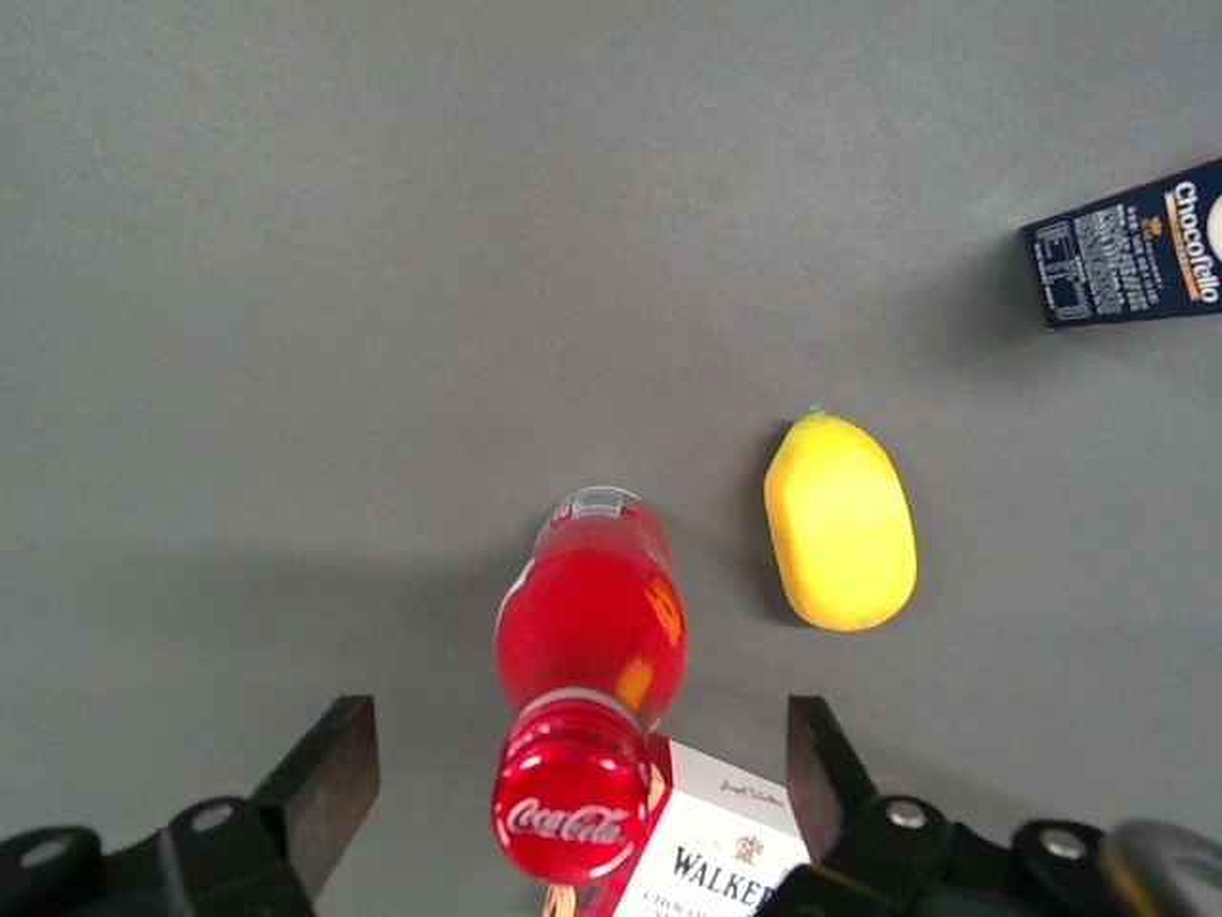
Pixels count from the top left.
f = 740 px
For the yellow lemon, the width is 49 millimetres.
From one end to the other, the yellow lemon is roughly 82 millimetres.
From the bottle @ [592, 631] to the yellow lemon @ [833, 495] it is 125 millimetres.
